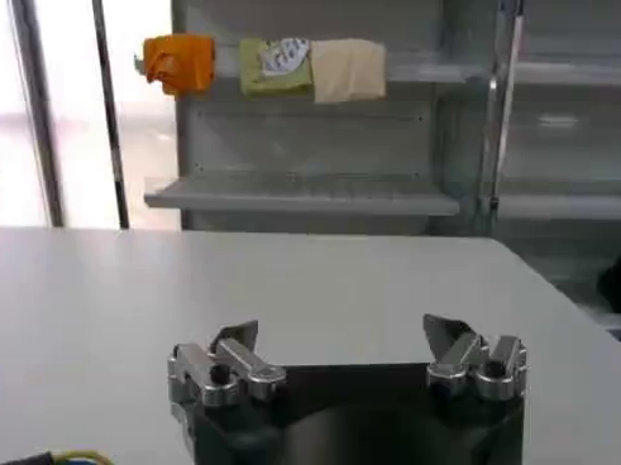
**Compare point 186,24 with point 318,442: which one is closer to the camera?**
point 318,442

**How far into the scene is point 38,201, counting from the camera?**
77.4 inches

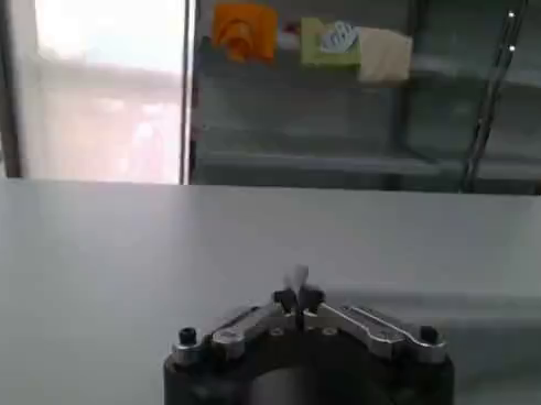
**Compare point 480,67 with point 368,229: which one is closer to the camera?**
point 368,229

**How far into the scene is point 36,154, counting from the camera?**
62.0 inches

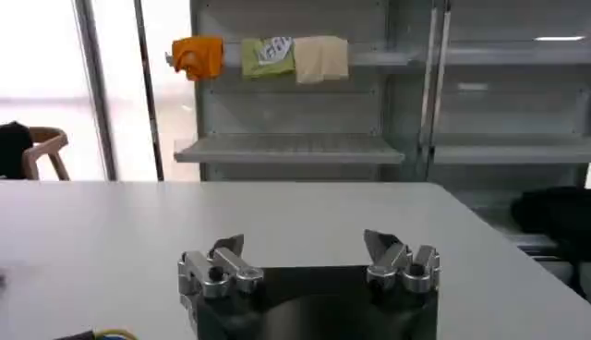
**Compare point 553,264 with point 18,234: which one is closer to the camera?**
point 18,234

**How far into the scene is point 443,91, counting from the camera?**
57.8 inches

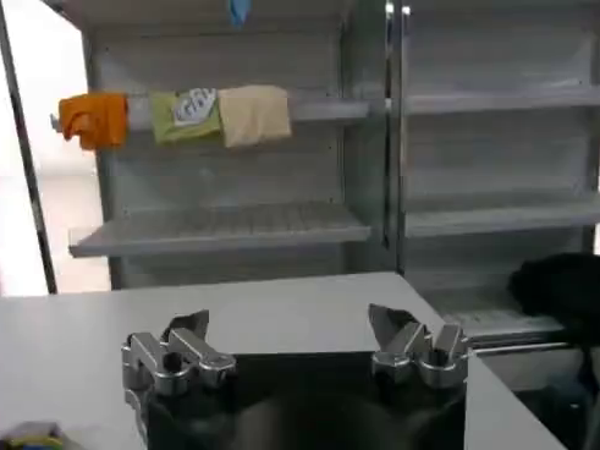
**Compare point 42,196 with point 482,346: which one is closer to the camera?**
point 482,346

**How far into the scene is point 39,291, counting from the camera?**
71.9 inches

